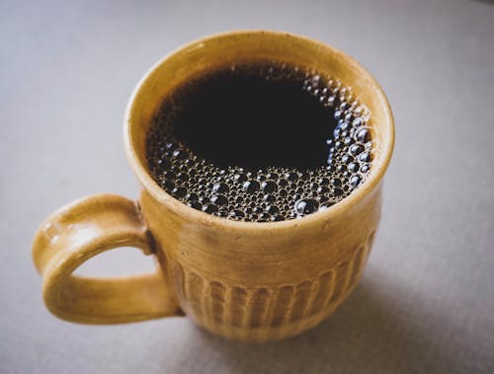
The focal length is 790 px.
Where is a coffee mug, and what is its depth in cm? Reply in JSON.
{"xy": [207, 244], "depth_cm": 24.1}
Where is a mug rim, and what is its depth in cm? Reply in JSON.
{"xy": [260, 225], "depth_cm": 23.1}
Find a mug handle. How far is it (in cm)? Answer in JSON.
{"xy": [88, 242], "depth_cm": 25.4}
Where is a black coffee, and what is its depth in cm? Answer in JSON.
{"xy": [260, 142], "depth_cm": 28.7}
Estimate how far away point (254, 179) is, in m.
0.267
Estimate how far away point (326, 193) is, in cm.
26.1
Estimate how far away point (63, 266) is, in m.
0.254
